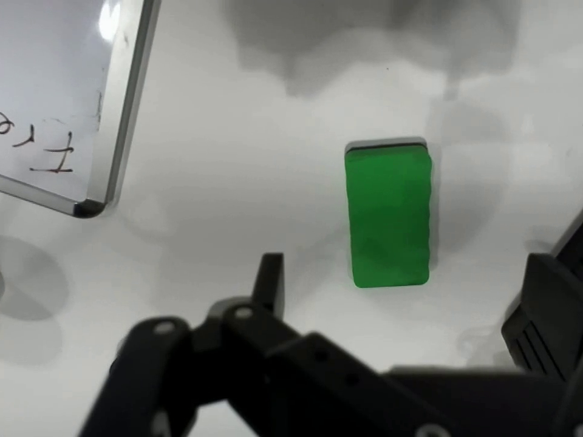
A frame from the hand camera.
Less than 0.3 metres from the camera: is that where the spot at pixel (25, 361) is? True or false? False.
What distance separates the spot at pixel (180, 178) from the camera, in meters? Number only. 0.317
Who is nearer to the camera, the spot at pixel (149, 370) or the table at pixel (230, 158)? spot at pixel (149, 370)
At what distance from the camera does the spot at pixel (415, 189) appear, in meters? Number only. 0.286
